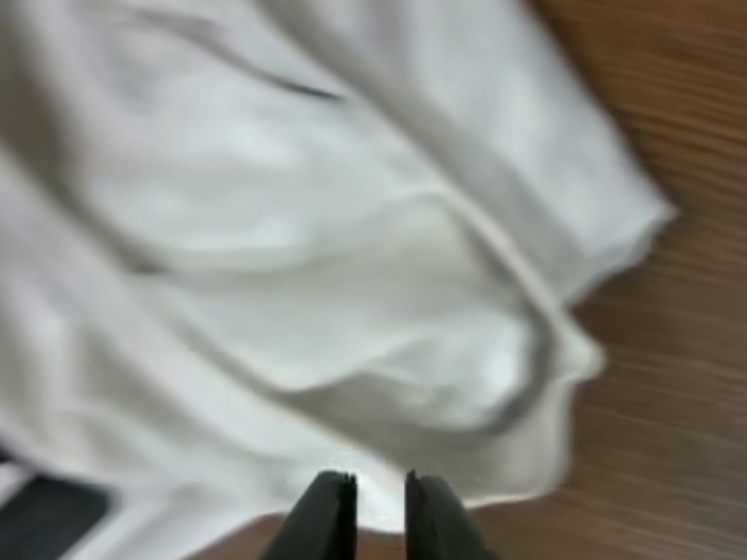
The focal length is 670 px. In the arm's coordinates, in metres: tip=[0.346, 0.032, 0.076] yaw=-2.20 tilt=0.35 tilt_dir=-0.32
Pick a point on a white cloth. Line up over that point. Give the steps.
White cloth: at (263, 242)
Going straight down, the gripper lands at: (415, 362)
Gap right in the picture ≈ -0.041 m
Gap up in the picture ≈ 0.031 m
Picture right, in the arm's axes = (cos(yaw), sin(yaw)) = (cos(-2.20), sin(-2.20)) = (-0.589, -0.808)
Picture up, in the arm's axes = (-sin(yaw), cos(yaw)) = (0.808, -0.589)
Move = gap right × picture right + gap up × picture up = -0.041 × (-0.589, -0.808) + 0.031 × (0.808, -0.589) = (0.049, 0.015) m
New position = tip + move = (0.346, 0.032) + (0.049, 0.015) = (0.395, 0.047) m
Length of the move = √(0.049² + 0.015²) = 0.051 m
Lined up before the move (within 0.02 m)? 0.051 ≥ 0.02, so no
